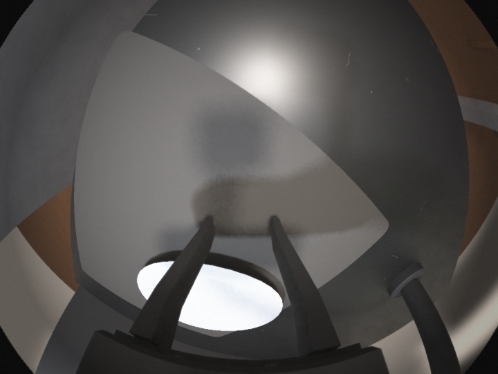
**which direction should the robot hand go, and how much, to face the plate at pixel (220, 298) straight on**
1.3 in to the left / 5.1 in down

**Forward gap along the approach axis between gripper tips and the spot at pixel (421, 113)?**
0.2 in

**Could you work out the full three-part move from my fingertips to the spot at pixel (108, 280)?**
10.2 in to the left / 6.3 in down / 0.2 in forward

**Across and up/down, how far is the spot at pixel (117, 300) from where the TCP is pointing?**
11.4 in to the left / 9.7 in down

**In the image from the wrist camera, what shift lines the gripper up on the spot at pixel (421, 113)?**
7.0 in to the right / 4.6 in up

